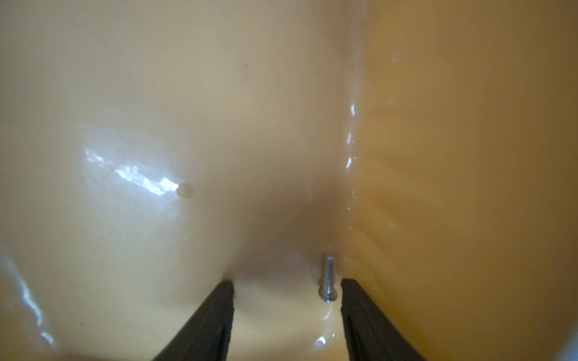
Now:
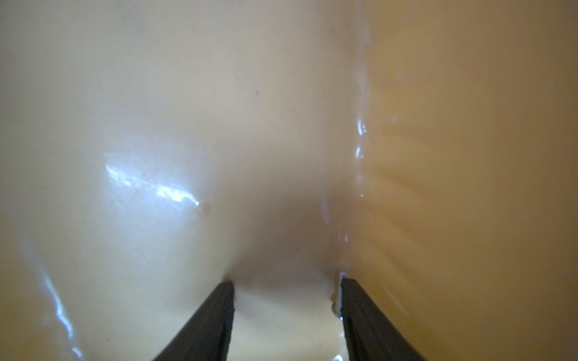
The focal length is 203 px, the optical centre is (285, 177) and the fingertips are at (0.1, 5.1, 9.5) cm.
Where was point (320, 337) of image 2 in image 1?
[304, 320]
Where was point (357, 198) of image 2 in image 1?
[347, 183]
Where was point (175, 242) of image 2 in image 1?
[155, 225]
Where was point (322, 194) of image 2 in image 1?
[311, 178]
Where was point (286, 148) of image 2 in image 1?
[274, 129]
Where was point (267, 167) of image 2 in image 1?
[254, 149]
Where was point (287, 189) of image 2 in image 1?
[275, 172]
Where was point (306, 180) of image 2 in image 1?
[294, 164]
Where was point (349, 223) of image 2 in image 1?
[338, 209]
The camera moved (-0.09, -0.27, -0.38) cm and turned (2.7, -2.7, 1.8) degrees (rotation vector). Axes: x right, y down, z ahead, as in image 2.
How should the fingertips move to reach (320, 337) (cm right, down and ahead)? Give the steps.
Match in image 1: (304, 320)
Lens distortion: small
Without the rotation = (304, 320) rotated by (-2.7, 2.7, -1.8) degrees = (319, 335)
Disparity in y = 335 − 337 = -2 px, too small to triangulate
Depth ≈ 11.1 cm
Right of the camera ≈ 1.9 cm
Down from the camera ≈ 8.2 cm
From the fingertips = (right, down, depth) − fingertips = (1.9, 8.2, 11.1) − (0.1, 5.1, 9.5) = (1.8, 3.1, 1.6) cm
Would closing now pinch that exact spot? no
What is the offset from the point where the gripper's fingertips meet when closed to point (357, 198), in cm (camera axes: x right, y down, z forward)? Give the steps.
Match in image 1: (347, 183)
Lens distortion: small
Without the rotation = (347, 183) rotated by (-2.7, 2.7, -1.8) degrees = (358, 191)
Disparity in y = 191 − 198 = -7 px, too small to triangulate
Depth ≈ 9.0 cm
Right of the camera = (x − centre x) × depth ÷ focal length = (357 − 285) × 9.0 ÷ 203 = 3.2 cm
Down from the camera = (y − centre y) × depth ÷ focal length = (198 − 177) × 9.0 ÷ 203 = 0.9 cm
From the fingertips = (right, down, depth) − fingertips = (3.2, 0.9, 9.0) − (0.1, 5.1, 9.5) = (3.1, -4.2, -0.5) cm
Would closing now pinch that exact spot? no
